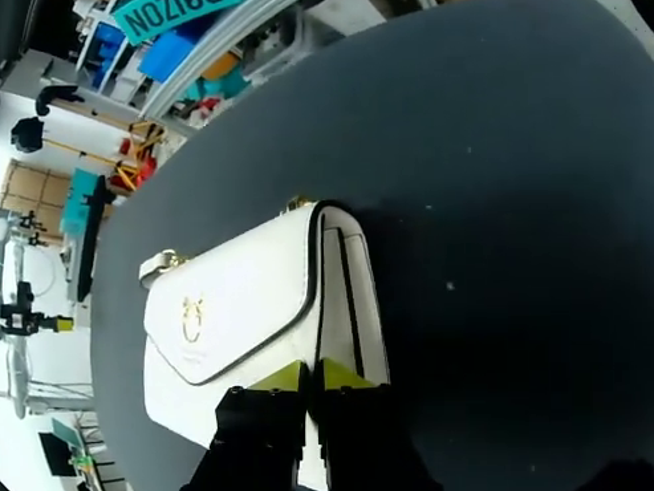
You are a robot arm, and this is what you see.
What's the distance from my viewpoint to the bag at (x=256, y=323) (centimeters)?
I'd say 13.3 cm.
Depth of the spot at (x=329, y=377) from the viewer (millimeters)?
Approximately 94 mm.
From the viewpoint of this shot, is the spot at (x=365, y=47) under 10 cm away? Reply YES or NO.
NO
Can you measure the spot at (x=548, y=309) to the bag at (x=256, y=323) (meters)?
I get 0.146 m.
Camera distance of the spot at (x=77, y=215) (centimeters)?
Roughly 105.7 cm from the viewpoint.
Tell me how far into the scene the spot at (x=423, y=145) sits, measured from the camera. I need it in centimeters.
It's 15.9 cm away.
